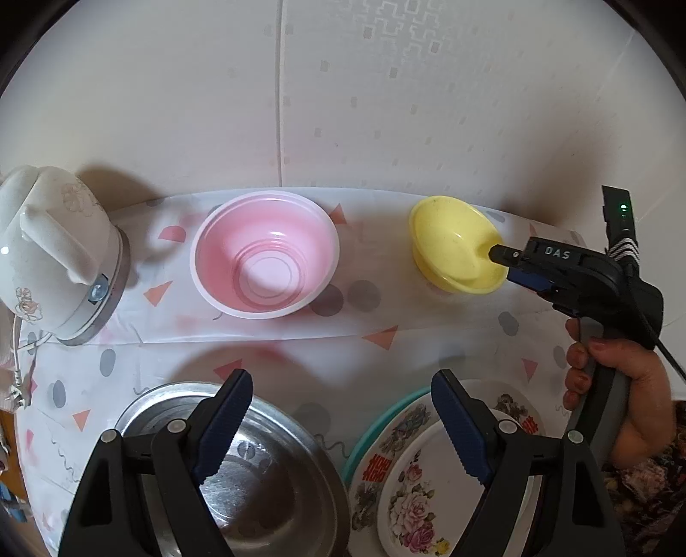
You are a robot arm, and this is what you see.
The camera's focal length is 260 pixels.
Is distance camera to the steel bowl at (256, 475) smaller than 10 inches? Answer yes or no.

Yes.

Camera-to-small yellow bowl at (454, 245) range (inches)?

10.9

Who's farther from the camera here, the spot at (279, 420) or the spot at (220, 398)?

spot at (279, 420)

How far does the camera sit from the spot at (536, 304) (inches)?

10.4

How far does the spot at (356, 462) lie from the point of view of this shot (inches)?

6.2

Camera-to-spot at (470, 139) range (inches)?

9.4

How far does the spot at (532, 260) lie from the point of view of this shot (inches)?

6.3

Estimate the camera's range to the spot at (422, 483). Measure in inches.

6.5

